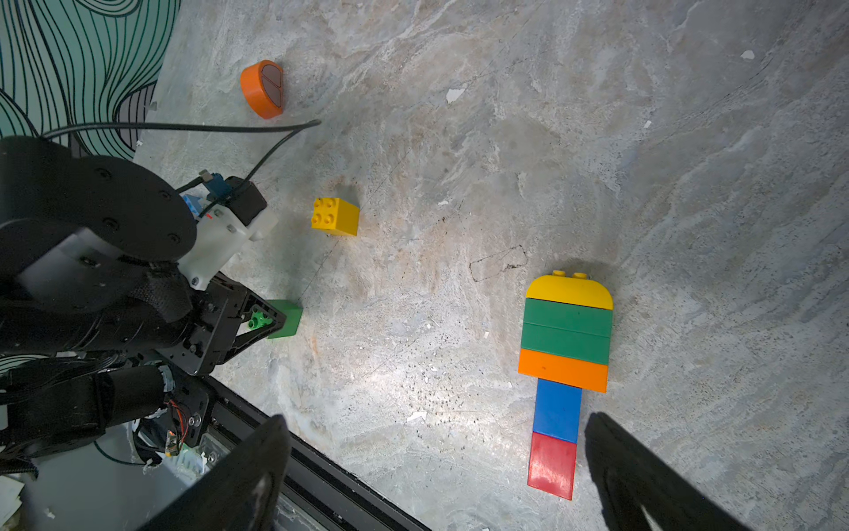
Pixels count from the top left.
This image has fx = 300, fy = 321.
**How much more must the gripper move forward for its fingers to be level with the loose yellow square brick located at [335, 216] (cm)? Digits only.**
24.2

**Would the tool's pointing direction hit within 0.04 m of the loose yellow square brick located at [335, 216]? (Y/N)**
N

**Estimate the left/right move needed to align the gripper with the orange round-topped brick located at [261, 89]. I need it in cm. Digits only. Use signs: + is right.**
-22.4

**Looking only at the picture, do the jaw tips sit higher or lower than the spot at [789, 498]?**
higher

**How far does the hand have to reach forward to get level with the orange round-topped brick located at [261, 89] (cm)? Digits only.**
37.3

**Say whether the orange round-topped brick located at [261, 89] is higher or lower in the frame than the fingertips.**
higher

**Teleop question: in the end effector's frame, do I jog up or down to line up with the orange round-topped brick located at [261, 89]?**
up

